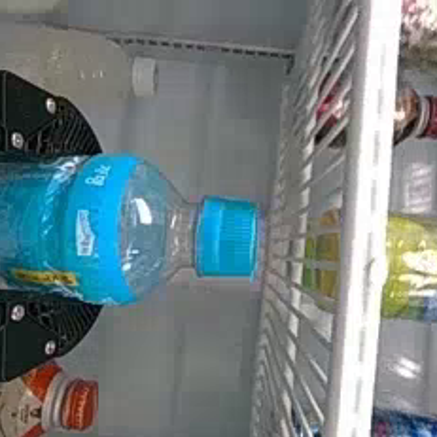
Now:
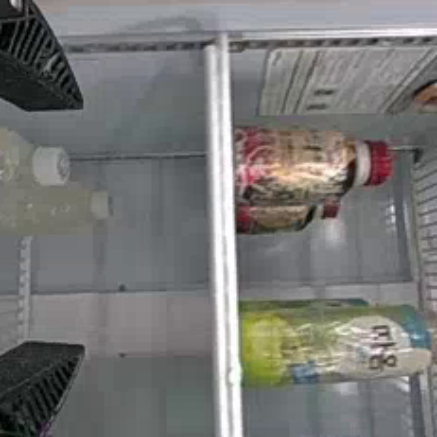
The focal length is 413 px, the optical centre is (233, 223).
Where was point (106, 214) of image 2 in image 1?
[149, 89]
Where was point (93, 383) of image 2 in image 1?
[103, 308]
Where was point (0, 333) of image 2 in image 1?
hidden
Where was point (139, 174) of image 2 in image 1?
[186, 70]
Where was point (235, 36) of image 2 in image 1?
out of view
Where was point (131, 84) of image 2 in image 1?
out of view
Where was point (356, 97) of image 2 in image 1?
out of view
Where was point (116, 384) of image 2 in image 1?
[129, 314]
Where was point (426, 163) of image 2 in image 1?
out of view
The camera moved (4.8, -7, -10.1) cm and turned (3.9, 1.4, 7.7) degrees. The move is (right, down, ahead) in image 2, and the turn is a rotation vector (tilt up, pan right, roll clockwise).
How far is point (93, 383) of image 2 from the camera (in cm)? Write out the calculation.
Same point in image 1: (103, 308)
Lens distortion: small
With the camera's turn undone = (103, 308) rotated by (-3.9, -1.4, -7.7) degrees = (104, 356)
Shift in y = 356 − 383 = -27 px
Pixels from centre = 356 − 223 = 133 px
Depth = (focal length × move down − pixels from centre × move ahead) / shift = (413 × (-7) − 133 × (-10.1)) / (-27) = (-2891 − (-1343.3)) / (-27) = -1547.7 / (-27) = 57.3 cm
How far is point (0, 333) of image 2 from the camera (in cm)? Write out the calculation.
Same point in image 1: hidden, so can't triangulate
Estimated depth ≈ 53.4 cm
